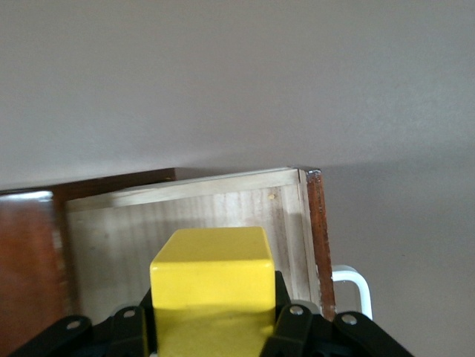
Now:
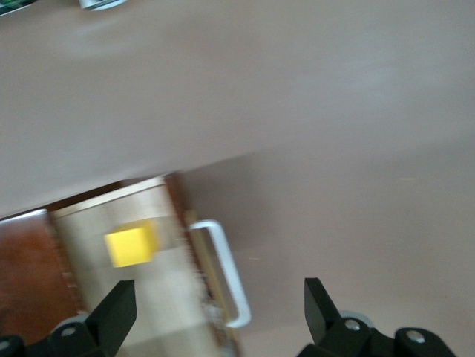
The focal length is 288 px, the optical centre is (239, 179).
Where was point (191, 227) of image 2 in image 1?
[333, 277]
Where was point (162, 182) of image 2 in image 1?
[306, 179]
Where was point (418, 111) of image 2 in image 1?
out of view
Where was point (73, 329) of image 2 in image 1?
on the gripper
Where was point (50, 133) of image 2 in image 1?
[83, 80]
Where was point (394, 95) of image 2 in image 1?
out of view
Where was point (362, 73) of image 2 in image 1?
out of view
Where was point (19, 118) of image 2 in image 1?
[43, 51]
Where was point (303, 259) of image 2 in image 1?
[432, 340]
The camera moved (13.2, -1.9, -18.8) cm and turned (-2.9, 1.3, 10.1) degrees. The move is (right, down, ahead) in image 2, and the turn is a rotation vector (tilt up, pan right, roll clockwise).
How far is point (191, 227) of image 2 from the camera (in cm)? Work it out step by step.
Match in image 1: (333, 277)
Lens distortion: small
Corrected for the turn = (333, 277) rotated by (2.9, -1.3, -10.1) degrees = (339, 243)
Shift in x = 339 − 191 = 148 px
Pixels from centre = 339 − 239 = 100 px
Depth = (focal length × move right − pixels from centre × move ahead) / shift = (288 × 13.2 − 100 × (-18.8)) / 148 = (3801.6 − (-1880)) / 148 = 5681.6 / 148 = 38.4 cm
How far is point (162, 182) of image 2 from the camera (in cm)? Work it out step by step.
Match in image 1: (306, 179)
Lens distortion: small
Corrected for the turn = (306, 179) rotated by (2.9, -1.3, -10.1) degrees = (297, 153)
Shift in x = 297 − 162 = 135 px
Pixels from centre = 297 − 239 = 58 px
Depth = (focal length × move right − pixels from centre × move ahead) / shift = (288 × 13.2 − 58 × (-18.8)) / 135 = (3801.6 − (-1090.4)) / 135 = 4892 / 135 = 36.2 cm
